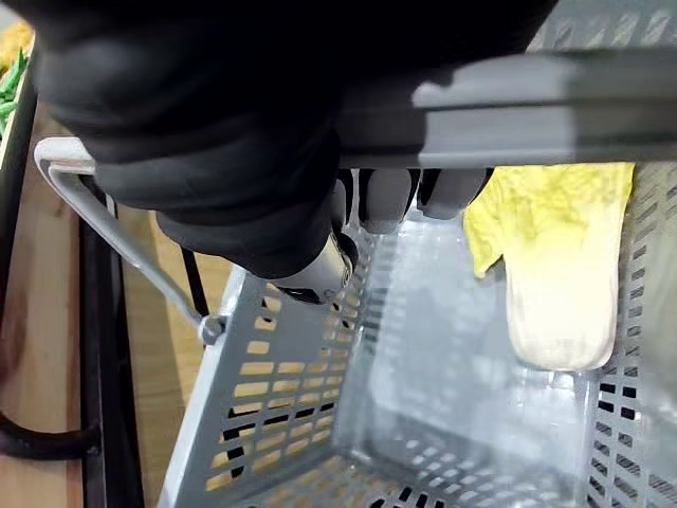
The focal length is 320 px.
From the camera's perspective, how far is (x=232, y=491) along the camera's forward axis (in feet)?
0.66

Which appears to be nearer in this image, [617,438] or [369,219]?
[369,219]

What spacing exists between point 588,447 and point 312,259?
28.3 centimetres

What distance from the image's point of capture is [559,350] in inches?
8.94

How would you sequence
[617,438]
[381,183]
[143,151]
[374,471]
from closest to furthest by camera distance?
[143,151] → [381,183] → [617,438] → [374,471]

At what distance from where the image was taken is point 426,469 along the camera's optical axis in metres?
0.27

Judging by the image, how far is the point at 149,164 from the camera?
1.96 inches

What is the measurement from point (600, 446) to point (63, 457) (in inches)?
14.72

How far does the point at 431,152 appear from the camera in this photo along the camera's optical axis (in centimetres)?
6.3

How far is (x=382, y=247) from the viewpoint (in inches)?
12.86

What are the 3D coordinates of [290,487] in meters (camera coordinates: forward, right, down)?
(0.234, -0.029, 0.162)

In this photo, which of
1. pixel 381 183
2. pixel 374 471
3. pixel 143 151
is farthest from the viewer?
pixel 374 471

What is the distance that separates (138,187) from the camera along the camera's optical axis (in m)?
0.05

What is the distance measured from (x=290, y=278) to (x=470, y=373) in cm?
25.3

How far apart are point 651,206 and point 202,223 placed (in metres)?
0.26

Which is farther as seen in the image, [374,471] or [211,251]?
[374,471]

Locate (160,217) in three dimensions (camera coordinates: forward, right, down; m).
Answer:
(0.063, -0.034, -0.010)

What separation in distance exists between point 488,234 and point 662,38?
0.491 ft

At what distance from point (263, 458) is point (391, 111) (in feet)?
0.78

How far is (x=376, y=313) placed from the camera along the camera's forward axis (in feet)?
1.02

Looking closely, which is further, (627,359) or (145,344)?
(145,344)

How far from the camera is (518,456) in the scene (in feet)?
0.82

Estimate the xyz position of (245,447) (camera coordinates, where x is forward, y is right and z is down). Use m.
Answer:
(0.210, -0.055, 0.119)
